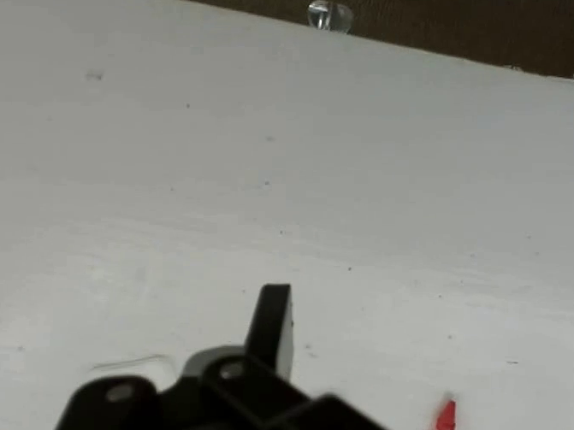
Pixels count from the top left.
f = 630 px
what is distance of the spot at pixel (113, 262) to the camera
256 millimeters
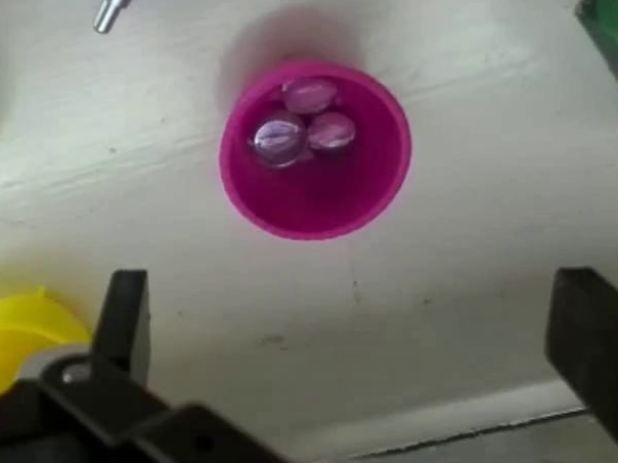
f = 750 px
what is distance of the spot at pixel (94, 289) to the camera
288 millimeters
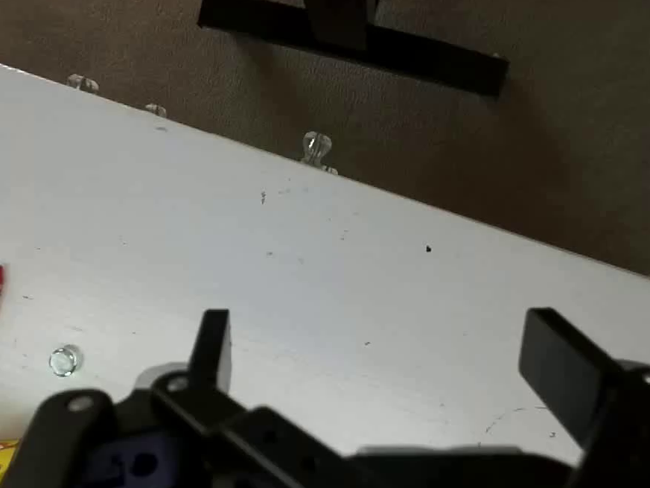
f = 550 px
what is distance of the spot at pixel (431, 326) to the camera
365 millimeters
